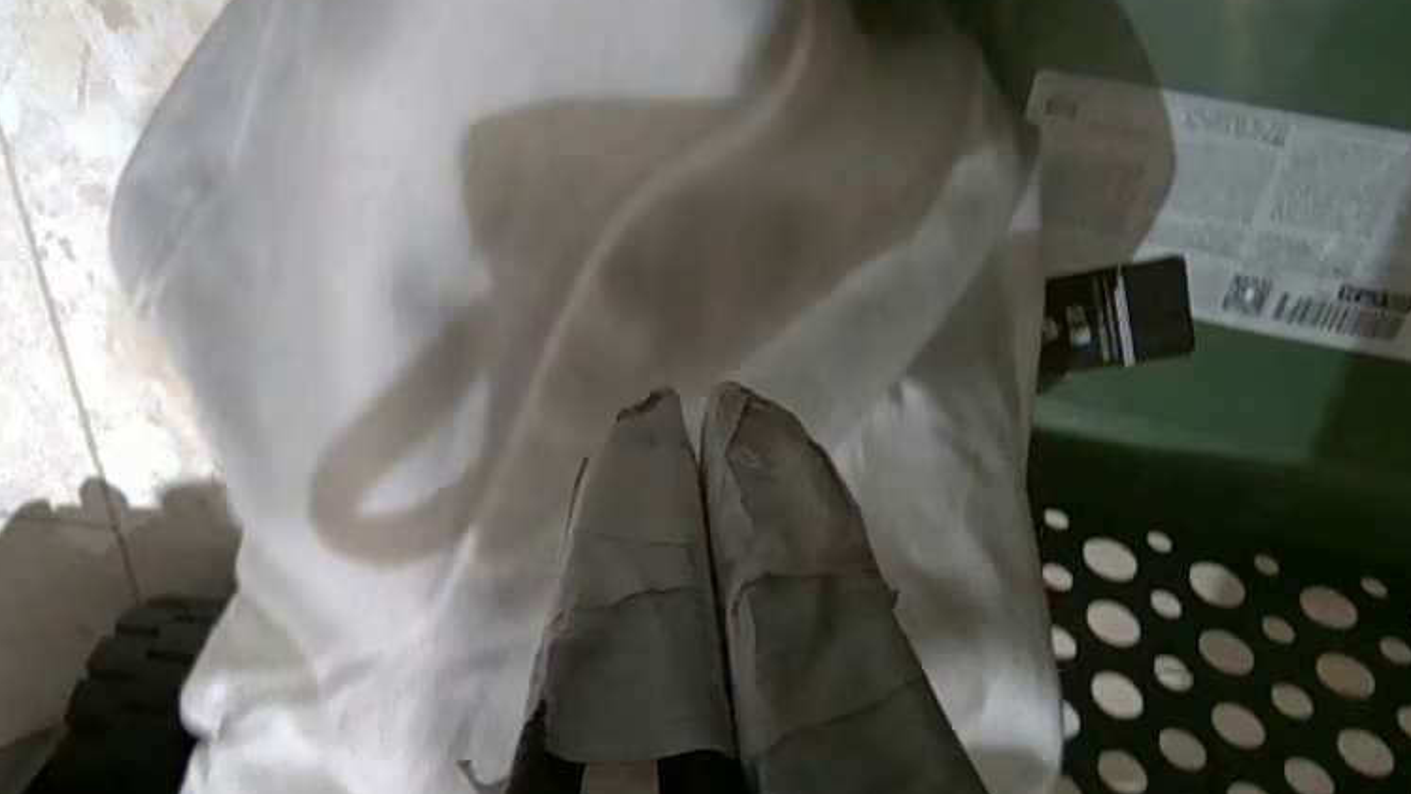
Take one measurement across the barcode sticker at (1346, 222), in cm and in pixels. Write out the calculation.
Actual span ≈ 7.5 cm
Edges: (1325, 347), (1364, 125)
Span in the image = √((1364 - 1325)² + (347 - 125)²) = 225 px
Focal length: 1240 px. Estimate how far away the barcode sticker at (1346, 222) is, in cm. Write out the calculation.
Depth = focal length × actual span / span in the image = 1240 × 7.5 / 225 = 41.3 cm
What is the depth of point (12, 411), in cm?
58.9
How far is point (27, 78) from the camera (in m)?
0.468
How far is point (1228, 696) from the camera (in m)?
0.419
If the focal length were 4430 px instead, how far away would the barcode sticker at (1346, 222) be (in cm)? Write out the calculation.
Depth = focal length × actual span / span in the image = 4430 × 7.5 / 225 = 147.7 cm
